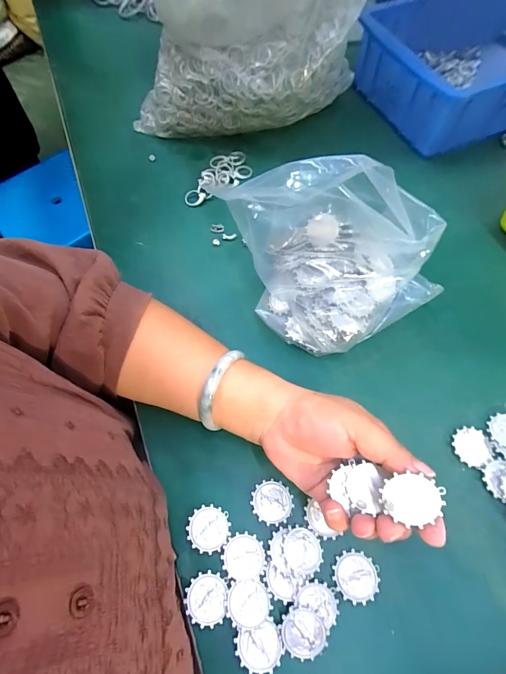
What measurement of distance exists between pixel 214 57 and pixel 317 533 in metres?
0.47

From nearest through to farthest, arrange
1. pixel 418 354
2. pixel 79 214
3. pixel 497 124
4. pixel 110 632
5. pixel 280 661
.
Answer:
pixel 110 632, pixel 280 661, pixel 418 354, pixel 497 124, pixel 79 214

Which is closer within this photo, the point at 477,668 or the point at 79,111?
the point at 477,668

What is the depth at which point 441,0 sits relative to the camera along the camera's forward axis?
0.52 meters

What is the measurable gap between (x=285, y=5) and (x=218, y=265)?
0.25m

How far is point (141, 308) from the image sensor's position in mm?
287

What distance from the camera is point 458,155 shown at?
49.8 centimetres

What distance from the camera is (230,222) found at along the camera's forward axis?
414mm

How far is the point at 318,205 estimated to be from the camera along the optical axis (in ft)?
1.13

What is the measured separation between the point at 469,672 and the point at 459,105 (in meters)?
0.53

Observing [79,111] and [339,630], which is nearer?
[339,630]

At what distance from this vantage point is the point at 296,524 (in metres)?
0.28

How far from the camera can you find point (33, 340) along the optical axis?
230 millimetres

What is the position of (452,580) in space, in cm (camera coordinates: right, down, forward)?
(14.9, 18.6, 27.1)

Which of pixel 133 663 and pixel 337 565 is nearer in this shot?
pixel 133 663

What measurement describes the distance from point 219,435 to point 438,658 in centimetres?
22.0

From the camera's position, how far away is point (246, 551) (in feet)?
0.88

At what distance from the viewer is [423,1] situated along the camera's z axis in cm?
50.3

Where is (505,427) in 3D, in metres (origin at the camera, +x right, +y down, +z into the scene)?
(0.214, 0.080, 0.318)

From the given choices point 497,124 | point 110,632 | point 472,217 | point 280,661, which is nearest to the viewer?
point 110,632

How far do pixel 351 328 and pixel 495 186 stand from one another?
315 mm

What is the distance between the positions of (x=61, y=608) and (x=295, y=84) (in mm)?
495

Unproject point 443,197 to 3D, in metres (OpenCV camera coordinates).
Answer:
(0.222, -0.163, 0.450)
